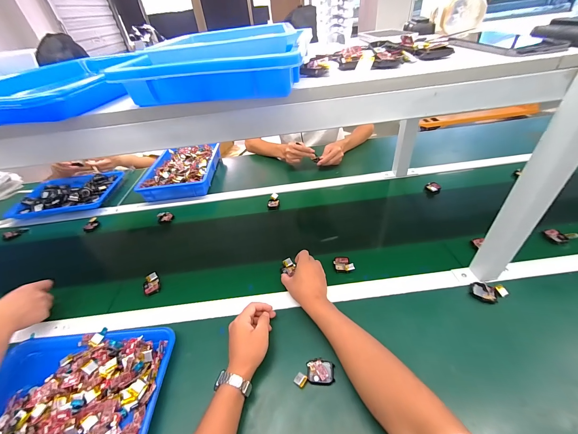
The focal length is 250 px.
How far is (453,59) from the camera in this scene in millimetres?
343

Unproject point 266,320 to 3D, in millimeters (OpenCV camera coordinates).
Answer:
(-42, 194, 476)

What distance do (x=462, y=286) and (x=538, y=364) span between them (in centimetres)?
15.6

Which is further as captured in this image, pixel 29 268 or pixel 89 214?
pixel 29 268

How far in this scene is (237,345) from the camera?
0.432 metres

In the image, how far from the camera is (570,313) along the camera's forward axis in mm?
457

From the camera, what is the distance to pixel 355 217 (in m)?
1.213

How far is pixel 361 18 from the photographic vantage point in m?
2.254

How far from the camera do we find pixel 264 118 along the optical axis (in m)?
0.330

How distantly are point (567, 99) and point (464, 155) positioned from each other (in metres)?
0.634

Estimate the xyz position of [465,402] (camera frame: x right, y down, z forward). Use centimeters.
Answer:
(27.0, 28.4, 39.1)

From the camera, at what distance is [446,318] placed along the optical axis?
481 millimetres

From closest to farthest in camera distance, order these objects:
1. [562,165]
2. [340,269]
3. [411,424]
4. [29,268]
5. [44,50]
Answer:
[411,424]
[562,165]
[340,269]
[44,50]
[29,268]

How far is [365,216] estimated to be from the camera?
1190mm

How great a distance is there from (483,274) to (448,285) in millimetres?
69

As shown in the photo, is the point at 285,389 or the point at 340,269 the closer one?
the point at 285,389

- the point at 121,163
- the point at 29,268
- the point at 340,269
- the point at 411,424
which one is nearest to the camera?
the point at 411,424

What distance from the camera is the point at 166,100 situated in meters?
0.302

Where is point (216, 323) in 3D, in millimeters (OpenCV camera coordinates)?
(-149, 220, 526)

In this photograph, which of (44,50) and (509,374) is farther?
(44,50)

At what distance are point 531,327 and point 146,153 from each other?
1.396m

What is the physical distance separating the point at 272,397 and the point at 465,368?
32.3cm

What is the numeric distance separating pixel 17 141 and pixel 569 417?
0.862m
